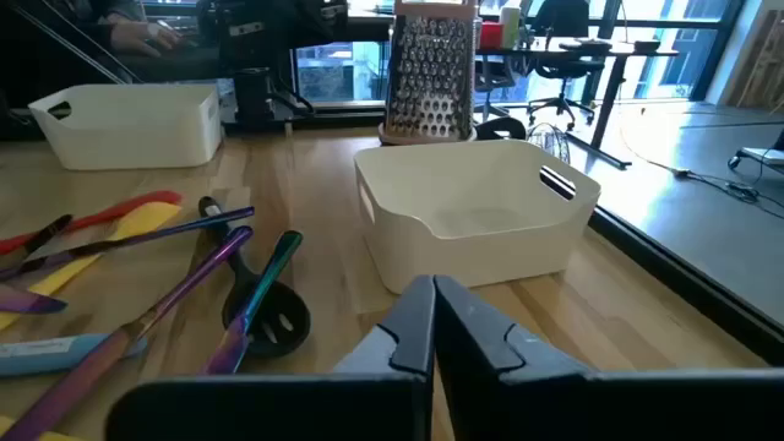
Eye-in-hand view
> side-to-side offset of the iridescent purple utensil seen at [69, 390] from fingertips
In inches, please.
7.8 in left
> I'd like the distance from the camera to the iridescent purple utensil seen at [69, 390]. In inches, please.
8.7 in
> How far above or below the gripper's pointing line does the iridescent purple utensil seen at [69, 390] sit in the in-hand camera (inches)?
4.4 in down
